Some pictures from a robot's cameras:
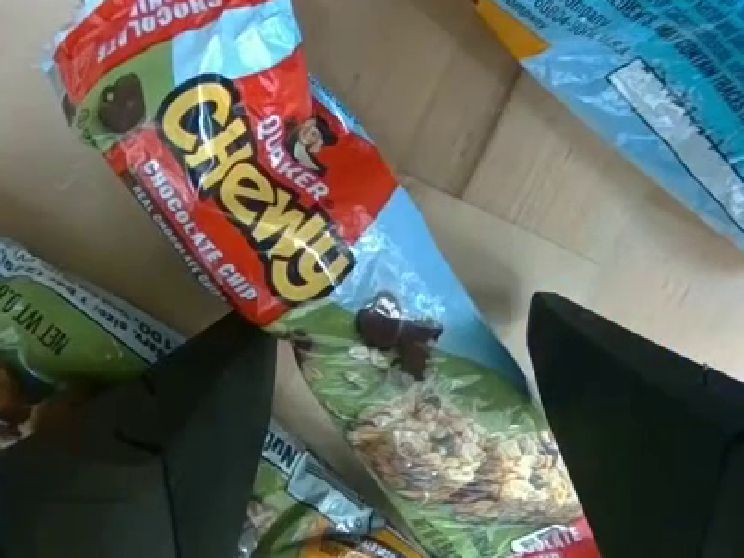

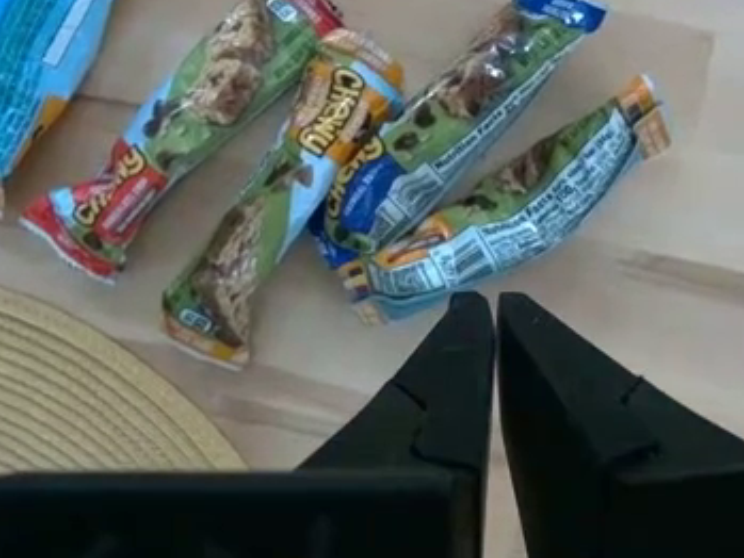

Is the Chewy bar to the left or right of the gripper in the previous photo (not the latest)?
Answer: right
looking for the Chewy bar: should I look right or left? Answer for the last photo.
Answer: left
